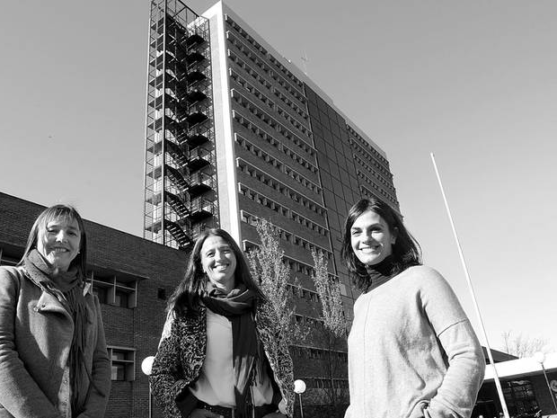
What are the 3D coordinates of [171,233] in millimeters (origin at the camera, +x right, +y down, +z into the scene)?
(-7060, 1593, 29791)

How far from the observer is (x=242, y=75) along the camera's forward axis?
3751 cm

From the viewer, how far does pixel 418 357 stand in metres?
2.07

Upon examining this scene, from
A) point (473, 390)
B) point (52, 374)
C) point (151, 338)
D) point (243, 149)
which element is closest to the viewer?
point (473, 390)

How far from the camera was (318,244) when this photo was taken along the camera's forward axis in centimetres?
3811

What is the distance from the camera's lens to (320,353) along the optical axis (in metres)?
25.6

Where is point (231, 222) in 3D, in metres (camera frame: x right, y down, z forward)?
(-3.10, 0.88, 29.86)

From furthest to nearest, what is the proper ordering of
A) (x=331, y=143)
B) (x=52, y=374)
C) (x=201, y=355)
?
(x=331, y=143) > (x=201, y=355) > (x=52, y=374)

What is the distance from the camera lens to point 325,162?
45362mm

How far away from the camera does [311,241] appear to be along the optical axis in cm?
3744

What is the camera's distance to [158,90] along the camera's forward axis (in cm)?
3549

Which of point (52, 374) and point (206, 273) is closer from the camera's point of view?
point (52, 374)

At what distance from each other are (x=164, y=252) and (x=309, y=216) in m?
20.1

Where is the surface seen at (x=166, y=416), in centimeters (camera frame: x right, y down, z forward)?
(-63, 117, 255)

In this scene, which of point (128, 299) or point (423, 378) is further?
point (128, 299)

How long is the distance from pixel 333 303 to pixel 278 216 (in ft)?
33.5

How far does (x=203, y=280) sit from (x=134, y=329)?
15.8 m

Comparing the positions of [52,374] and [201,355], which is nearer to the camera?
[52,374]

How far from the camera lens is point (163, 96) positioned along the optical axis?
3401cm

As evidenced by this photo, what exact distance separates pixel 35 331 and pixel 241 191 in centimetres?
2932

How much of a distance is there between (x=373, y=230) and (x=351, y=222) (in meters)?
0.19

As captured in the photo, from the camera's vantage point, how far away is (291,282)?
32028 millimetres

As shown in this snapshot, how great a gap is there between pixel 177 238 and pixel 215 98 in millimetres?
12024
